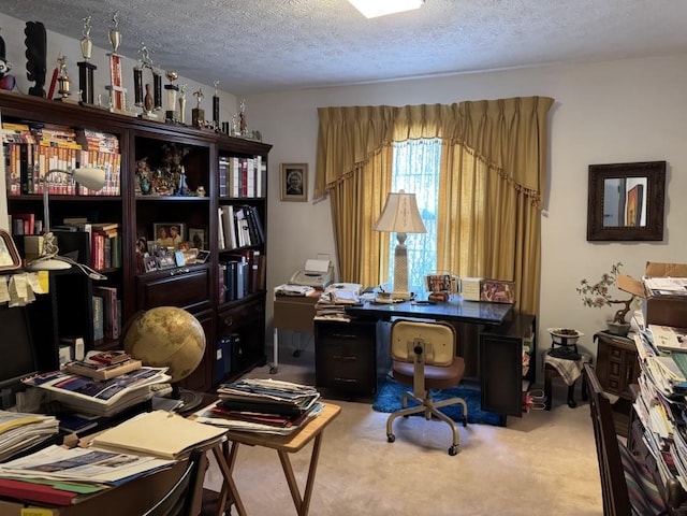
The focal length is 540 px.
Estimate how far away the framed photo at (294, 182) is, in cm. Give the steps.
Edge pixels: (294, 163), (294, 201)
Actual span ≈ 33.7 cm
Span in the image = 201 − 163 = 38 px
Depth = focal length × actual span / span in the image = 540 × 33.7 / 38 = 478.9 cm
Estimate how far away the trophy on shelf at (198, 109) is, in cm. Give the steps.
Edge pixels: (199, 88), (199, 128)
Actual span ≈ 27.5 cm
Span in the image = 128 − 88 = 40 px
Depth = focal length × actual span / span in the image = 540 × 27.5 / 40 = 371.2 cm
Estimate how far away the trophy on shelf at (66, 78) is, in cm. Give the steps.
Edge pixels: (60, 56), (69, 101)
Actual span ≈ 23.2 cm
Span in the image = √((69 − 60)² + (101 − 56)²) = 46 px
Depth = focal length × actual span / span in the image = 540 × 23.2 / 46 = 272.3 cm
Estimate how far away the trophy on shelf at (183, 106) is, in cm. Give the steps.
Edge pixels: (183, 84), (181, 123)
Actual span ≈ 25.9 cm
Span in the image = √((183 − 181)² + (123 − 84)²) = 39 px
Depth = focal length × actual span / span in the image = 540 × 25.9 / 39 = 358.6 cm
